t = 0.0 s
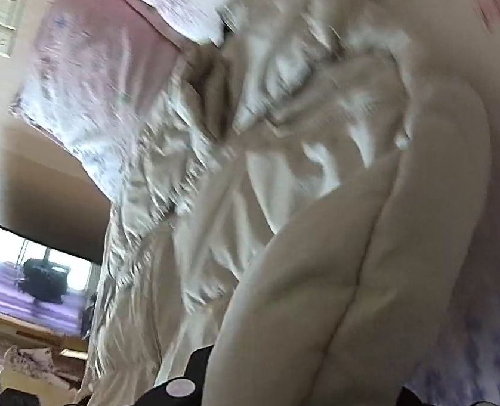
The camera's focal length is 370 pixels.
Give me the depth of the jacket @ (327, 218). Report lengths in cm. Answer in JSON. {"answer_cm": 8.3}
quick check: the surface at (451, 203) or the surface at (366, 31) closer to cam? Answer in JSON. {"answer": "surface at (451, 203)"}
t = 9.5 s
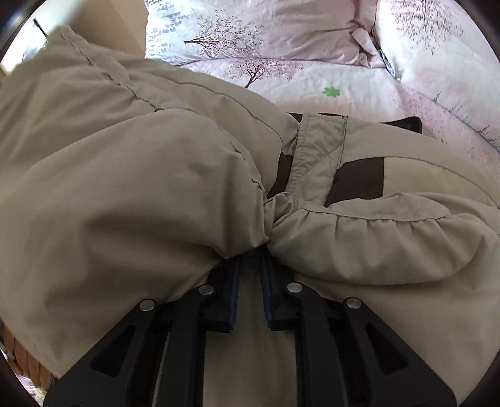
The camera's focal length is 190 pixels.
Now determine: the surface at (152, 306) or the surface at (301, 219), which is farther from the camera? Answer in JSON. {"answer": "surface at (301, 219)"}
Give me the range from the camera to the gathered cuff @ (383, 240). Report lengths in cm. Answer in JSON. {"answer_cm": 8.0}
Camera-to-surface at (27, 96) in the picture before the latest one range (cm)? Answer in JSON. {"answer_cm": 71.1}
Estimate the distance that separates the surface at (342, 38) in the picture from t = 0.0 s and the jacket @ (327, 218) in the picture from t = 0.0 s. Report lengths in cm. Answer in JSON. {"answer_cm": 19.9}
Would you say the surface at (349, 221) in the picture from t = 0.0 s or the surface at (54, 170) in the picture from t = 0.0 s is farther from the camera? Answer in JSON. {"answer": "surface at (54, 170) in the picture from t = 0.0 s"}
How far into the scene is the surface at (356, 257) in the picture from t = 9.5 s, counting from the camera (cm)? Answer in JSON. {"answer_cm": 8.5}
